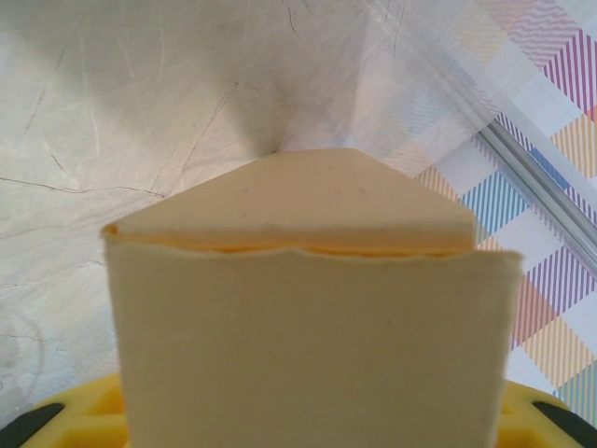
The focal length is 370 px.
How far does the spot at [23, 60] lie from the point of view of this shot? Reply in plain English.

Seen from the camera, the spot at [23, 60] lies at a depth of 2.7 in.

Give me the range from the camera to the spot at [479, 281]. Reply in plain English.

Measured from the camera, the spot at [479, 281] is 1.8 in away.

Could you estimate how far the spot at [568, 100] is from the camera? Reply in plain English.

The camera is separated from the spot at [568, 100] by 20.0 in.

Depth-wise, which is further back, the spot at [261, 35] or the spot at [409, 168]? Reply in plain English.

Seen from the camera, of the spot at [261, 35] and the spot at [409, 168] the further one is the spot at [409, 168].

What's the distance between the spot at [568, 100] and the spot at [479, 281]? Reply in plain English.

The segment joining the spot at [568, 100] and the spot at [479, 281] has a length of 24.2 in.

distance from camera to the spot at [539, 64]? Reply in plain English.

From where the picture was taken, the spot at [539, 64] is about 17.2 in away.

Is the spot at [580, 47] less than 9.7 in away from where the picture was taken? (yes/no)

no

